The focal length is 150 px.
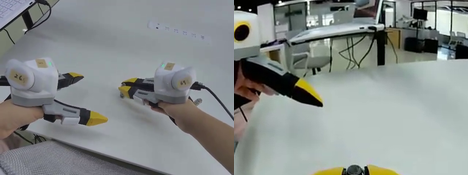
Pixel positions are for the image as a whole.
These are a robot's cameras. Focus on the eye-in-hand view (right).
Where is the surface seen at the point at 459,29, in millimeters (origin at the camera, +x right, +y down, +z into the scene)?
(3774, -2150, 4089)

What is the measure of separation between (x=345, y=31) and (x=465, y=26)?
5.697 m

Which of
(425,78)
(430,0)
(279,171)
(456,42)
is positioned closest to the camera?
(279,171)

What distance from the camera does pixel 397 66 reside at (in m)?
0.549

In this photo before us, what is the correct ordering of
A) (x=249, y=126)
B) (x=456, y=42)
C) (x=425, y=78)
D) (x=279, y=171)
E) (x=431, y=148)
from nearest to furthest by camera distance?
(x=279, y=171)
(x=431, y=148)
(x=249, y=126)
(x=425, y=78)
(x=456, y=42)

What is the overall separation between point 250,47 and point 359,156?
0.695 ft

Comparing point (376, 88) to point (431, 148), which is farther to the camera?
point (376, 88)

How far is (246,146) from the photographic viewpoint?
0.651 feet

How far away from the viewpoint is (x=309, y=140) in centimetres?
21.8

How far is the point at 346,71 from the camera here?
522 millimetres

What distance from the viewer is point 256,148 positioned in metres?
0.197

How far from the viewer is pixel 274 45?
1709 millimetres

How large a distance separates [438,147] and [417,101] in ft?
0.466

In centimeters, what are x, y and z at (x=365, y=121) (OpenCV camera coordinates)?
(2.4, 5.8, 25.7)

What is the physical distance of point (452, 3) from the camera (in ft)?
13.162

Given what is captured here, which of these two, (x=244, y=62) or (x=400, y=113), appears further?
(x=400, y=113)

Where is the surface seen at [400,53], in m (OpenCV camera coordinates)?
(1.425, -1.002, 4.212)

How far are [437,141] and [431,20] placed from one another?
605.0 centimetres

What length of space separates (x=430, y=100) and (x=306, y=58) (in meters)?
1.982

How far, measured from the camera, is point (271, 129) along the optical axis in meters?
0.243

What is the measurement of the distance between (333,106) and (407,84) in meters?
0.210

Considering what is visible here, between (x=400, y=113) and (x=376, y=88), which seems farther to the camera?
(x=376, y=88)

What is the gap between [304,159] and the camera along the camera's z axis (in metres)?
0.181
